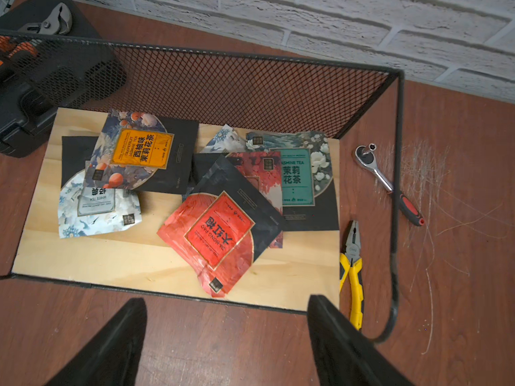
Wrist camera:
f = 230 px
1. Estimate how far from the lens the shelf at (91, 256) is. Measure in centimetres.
20.7
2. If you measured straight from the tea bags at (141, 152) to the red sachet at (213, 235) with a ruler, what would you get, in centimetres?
10.2
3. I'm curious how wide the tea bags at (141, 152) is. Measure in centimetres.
9.7
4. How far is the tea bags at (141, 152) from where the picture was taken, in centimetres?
21.8
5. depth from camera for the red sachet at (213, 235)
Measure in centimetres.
20.0
